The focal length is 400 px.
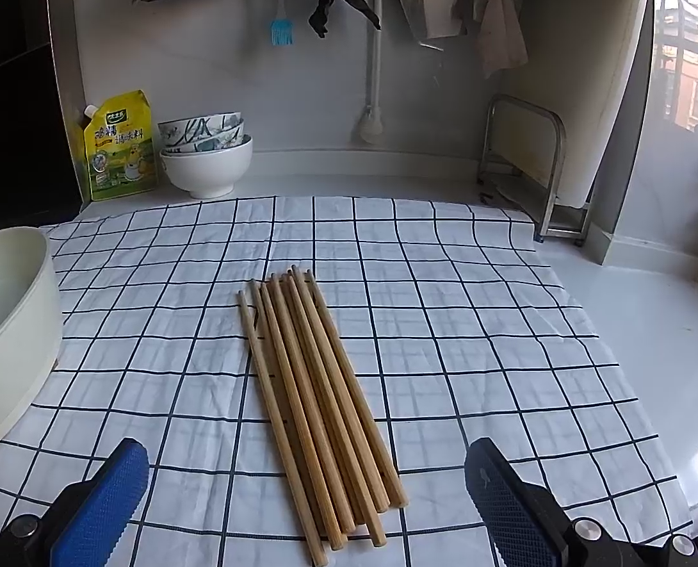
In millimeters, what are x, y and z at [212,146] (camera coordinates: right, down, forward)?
(-172, -186, 475)

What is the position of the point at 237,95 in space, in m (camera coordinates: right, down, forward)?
(-0.165, -0.304, 0.556)

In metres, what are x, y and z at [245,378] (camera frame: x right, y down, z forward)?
(-0.071, 0.065, 0.259)

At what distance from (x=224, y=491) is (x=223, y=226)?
325 mm

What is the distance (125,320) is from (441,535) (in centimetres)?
29.7

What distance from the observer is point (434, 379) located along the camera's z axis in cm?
26.9

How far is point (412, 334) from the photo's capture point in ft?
1.007

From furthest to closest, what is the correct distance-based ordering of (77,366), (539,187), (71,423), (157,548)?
(539,187) → (77,366) → (71,423) → (157,548)

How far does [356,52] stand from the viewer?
21.19 inches

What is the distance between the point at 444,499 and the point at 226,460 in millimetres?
128

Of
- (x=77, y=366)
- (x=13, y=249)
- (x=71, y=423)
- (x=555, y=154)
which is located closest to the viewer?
(x=71, y=423)

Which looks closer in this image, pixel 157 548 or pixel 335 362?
pixel 157 548

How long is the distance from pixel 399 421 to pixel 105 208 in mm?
552

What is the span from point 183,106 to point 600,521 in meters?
0.708

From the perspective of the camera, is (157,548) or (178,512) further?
(178,512)

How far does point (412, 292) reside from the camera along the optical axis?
0.355 metres

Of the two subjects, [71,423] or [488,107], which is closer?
[71,423]

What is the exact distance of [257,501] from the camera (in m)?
0.182

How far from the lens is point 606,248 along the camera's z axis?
438 millimetres

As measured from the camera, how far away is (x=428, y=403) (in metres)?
0.249

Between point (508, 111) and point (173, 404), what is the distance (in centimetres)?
58.0

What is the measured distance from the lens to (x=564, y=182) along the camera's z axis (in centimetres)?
42.2

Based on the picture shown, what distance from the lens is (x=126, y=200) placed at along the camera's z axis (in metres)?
0.553
